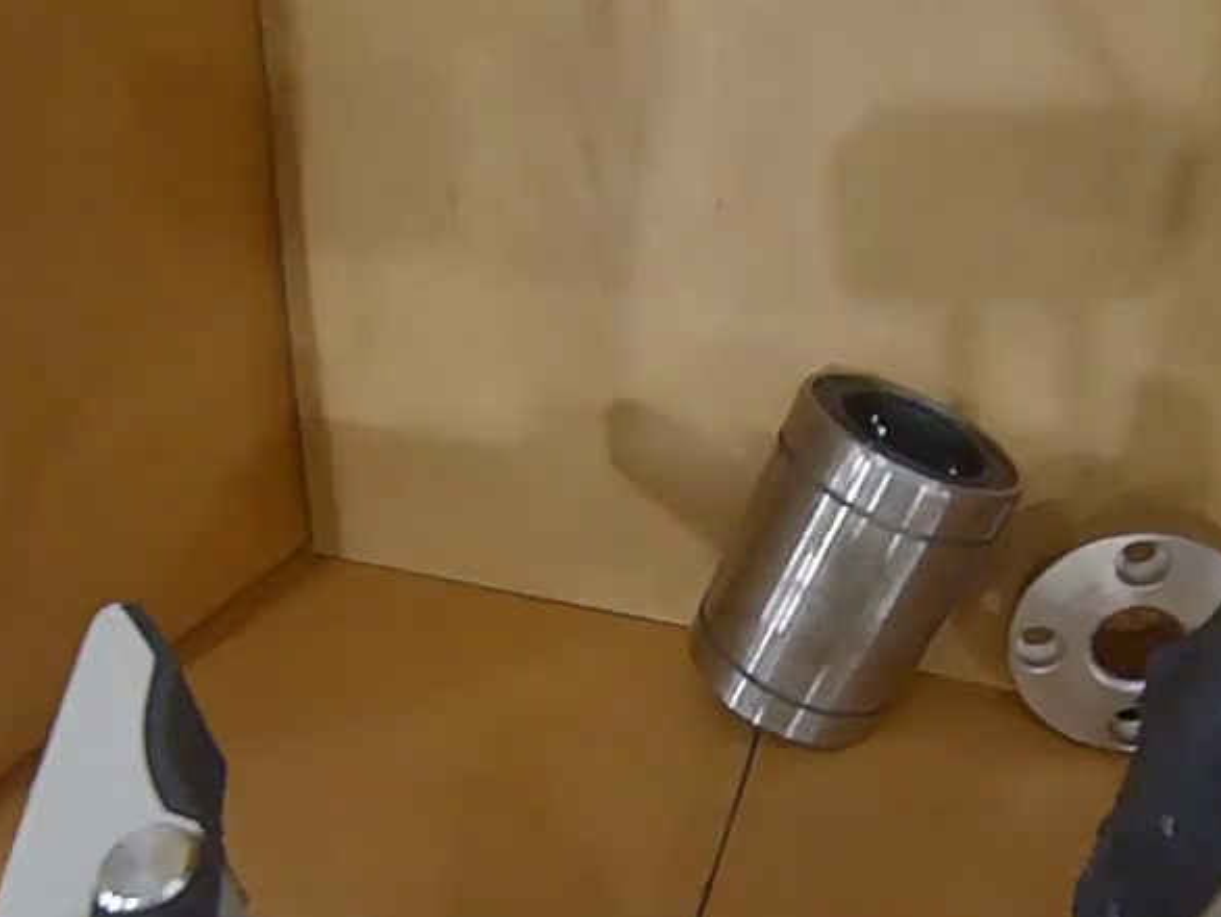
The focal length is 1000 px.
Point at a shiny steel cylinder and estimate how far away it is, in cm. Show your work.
Pixel: (857, 561)
Endpoints: (776, 735), (930, 400)
Size in the image = √((930 − 776)² + (735 − 400)²) = 369 px
Physical size ≈ 8.3 cm
Depth = focal length × physical size ÷ size in the image = 1000 × 8.3 ÷ 369 = 22.5 cm
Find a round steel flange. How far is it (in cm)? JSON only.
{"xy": [1115, 630], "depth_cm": 23.0}
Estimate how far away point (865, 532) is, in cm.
20.2
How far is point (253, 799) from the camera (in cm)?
20.4
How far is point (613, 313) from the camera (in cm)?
24.1
